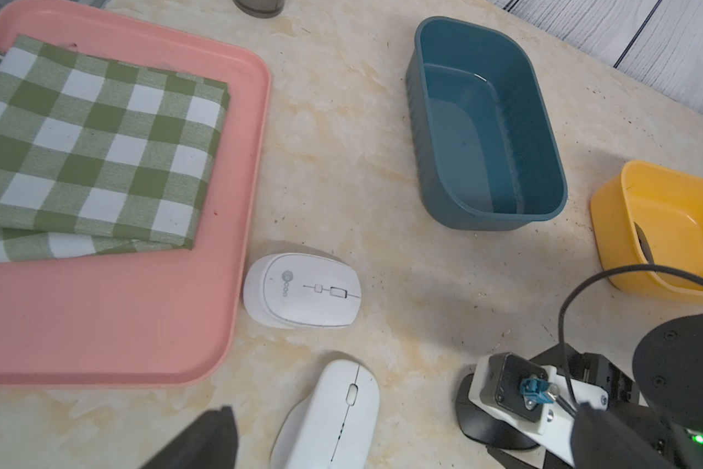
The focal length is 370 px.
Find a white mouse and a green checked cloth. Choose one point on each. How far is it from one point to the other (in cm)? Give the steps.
White mouse: pixel (320, 449), depth: about 26.5 cm
Green checked cloth: pixel (75, 160), depth: about 28.0 cm
Difference in the image plane: about 27.3 cm
Depth difference = 28.0 - 26.5 = 1.5 cm
Straight-line distance = sqrt(difference in the image plane^2 + depth difference^2) = sqrt(27.3^2 + 1.5^2) = 27.3 cm
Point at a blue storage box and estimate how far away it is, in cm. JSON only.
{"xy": [485, 146], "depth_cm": 47.0}
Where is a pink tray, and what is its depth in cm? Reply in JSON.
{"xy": [130, 318], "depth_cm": 27.3}
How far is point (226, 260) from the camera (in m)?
0.311
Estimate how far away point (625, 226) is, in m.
0.431
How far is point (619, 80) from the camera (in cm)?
65.1
